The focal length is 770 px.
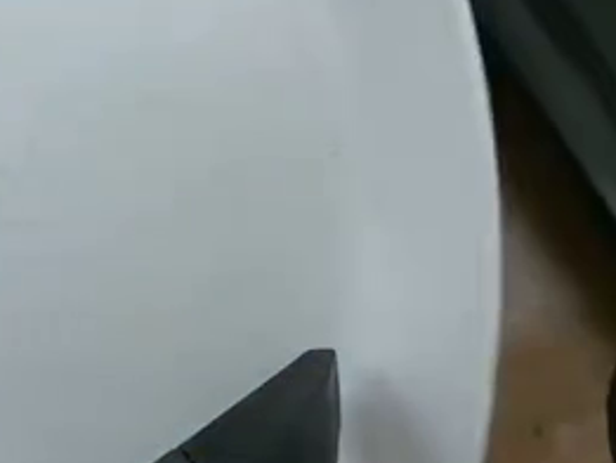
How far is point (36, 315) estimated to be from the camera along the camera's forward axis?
4.69 inches

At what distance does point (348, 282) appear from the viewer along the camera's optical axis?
0.376 feet

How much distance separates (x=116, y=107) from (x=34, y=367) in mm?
41

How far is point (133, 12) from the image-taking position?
0.391 feet

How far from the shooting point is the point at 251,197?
4.61 inches

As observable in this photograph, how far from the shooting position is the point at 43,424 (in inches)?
4.66

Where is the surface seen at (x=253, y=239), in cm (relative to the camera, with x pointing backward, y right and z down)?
(-11.7, -0.8, 0.1)

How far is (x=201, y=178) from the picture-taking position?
11.8cm

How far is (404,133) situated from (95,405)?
0.061m

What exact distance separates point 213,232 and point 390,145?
30 millimetres

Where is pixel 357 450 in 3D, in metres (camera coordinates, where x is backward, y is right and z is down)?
(-0.111, 0.007, 0.032)

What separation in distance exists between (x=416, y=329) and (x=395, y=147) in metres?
0.026

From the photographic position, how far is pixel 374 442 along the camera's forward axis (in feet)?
0.361

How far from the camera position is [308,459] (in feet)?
0.276

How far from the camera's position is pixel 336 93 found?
4.51 inches

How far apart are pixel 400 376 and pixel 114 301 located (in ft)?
0.145

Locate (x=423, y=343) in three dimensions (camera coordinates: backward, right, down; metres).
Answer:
(-0.106, 0.016, 0.016)

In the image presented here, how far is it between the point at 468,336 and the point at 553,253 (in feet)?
0.094
